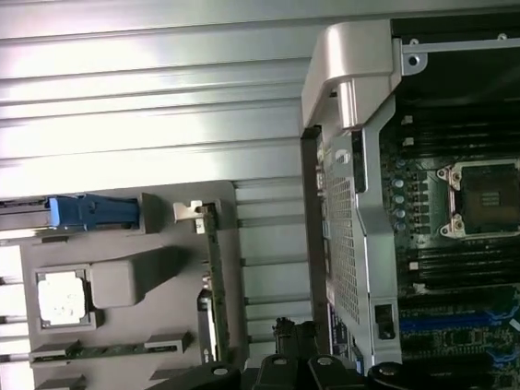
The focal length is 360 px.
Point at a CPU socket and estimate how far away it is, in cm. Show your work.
Position in the image: (491, 194)
Edge pixels: (490, 160), (495, 236)
Size in pixels = √((495 − 490)² + (236 − 160)²) = 76 px
Actual size ≈ 7.5 cm
Distance = focal length × actual size / size in pixels = 360 × 7.5 / 76 = 35.5 cm
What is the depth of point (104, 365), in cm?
36.7
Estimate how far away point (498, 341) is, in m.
0.358
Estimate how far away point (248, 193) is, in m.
0.371
